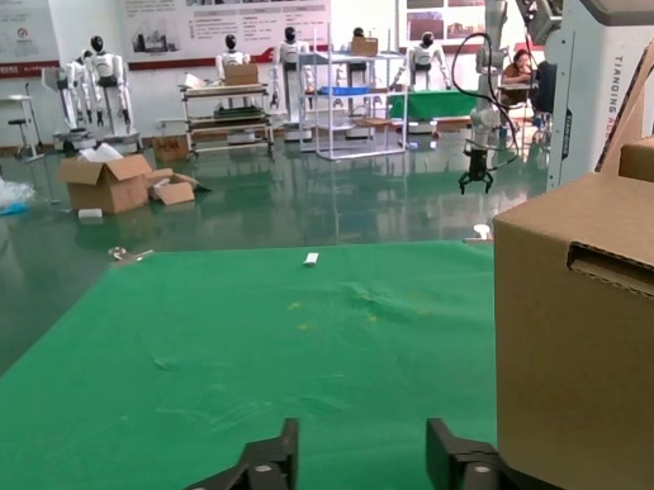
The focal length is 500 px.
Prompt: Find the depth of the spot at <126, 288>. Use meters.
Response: 0.839

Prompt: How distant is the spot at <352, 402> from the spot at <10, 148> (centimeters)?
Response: 662.9

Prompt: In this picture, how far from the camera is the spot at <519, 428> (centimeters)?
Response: 32.4

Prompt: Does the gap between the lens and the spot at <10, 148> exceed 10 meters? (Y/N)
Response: N

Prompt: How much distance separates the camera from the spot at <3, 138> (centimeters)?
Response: 578.7

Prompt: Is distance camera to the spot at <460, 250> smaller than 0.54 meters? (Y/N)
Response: N

